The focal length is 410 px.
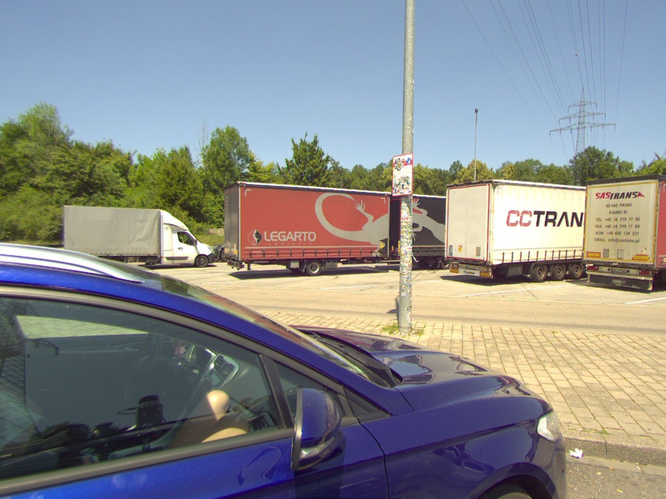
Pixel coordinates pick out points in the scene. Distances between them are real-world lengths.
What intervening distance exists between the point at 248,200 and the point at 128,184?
32.1m

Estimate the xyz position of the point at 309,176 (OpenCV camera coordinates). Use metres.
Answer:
(-2.46, -7.45, 44.01)

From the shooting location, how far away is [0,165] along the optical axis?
136 ft

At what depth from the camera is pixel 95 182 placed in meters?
38.5

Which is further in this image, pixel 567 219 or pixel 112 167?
pixel 112 167

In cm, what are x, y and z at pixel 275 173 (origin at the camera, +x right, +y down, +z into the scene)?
(-624, -801, 4546)

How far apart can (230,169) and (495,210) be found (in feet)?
102

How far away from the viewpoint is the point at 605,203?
49.6 ft

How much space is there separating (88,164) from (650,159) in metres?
51.3

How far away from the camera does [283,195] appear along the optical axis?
18389 millimetres

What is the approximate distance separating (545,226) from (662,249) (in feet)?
13.6

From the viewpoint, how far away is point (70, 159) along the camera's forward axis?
37686 mm

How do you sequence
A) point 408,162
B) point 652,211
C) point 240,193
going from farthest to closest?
point 240,193 → point 652,211 → point 408,162

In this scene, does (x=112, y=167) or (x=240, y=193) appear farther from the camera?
(x=112, y=167)

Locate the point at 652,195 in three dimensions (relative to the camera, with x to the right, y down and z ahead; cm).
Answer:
(1101, -178, 1360)

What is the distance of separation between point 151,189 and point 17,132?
20.1m

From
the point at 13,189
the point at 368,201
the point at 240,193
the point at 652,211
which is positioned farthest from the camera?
the point at 13,189

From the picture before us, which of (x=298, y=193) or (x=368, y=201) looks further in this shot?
(x=368, y=201)

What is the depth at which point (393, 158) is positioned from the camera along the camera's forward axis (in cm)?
660

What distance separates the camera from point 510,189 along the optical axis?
16.0m

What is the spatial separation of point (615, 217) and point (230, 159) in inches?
1487

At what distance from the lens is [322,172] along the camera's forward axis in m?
45.5

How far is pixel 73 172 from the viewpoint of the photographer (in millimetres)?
37917
